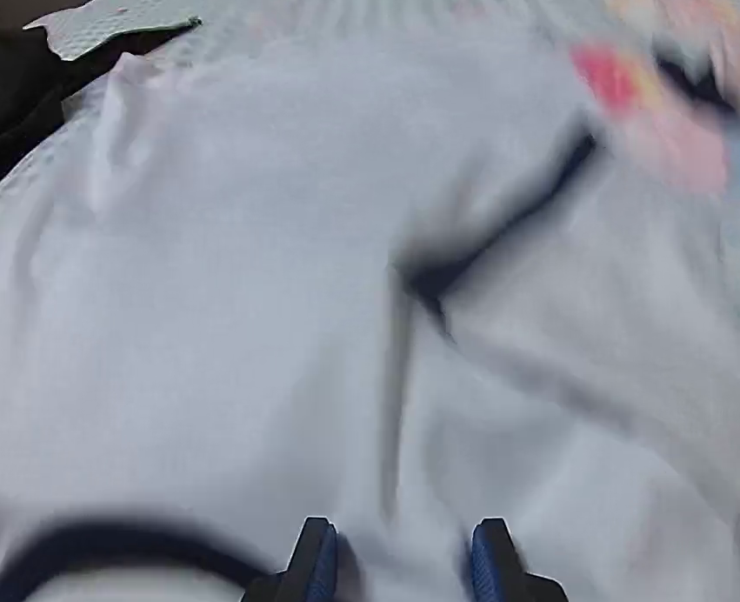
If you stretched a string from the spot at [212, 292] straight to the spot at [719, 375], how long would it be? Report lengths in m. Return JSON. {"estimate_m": 0.161}
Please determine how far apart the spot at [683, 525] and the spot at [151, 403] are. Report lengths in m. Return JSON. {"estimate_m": 0.147}
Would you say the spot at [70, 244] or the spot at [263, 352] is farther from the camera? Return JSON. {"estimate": "spot at [70, 244]"}
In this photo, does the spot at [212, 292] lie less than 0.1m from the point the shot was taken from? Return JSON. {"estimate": false}
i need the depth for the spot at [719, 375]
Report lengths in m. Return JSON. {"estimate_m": 0.121}
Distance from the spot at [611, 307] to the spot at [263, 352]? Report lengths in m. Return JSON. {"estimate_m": 0.101}
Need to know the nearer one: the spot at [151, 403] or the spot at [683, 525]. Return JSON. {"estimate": "spot at [683, 525]"}
